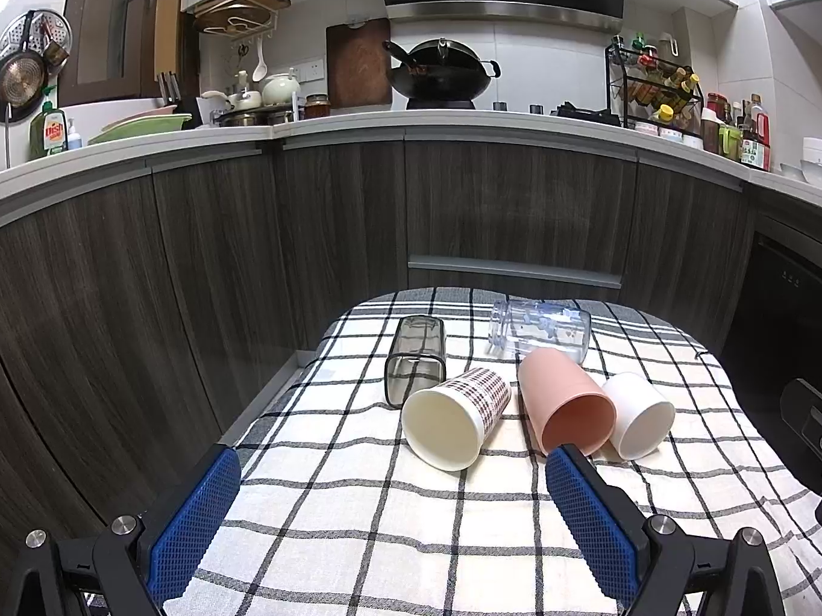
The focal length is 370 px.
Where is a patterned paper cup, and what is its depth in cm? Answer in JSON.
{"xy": [449, 421], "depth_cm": 27.8}
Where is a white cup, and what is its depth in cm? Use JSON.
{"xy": [646, 418], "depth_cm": 25.9}
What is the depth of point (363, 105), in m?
1.242
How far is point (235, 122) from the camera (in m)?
1.210
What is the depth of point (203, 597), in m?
0.181
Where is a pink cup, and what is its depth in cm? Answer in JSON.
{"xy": [566, 399], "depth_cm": 26.7}
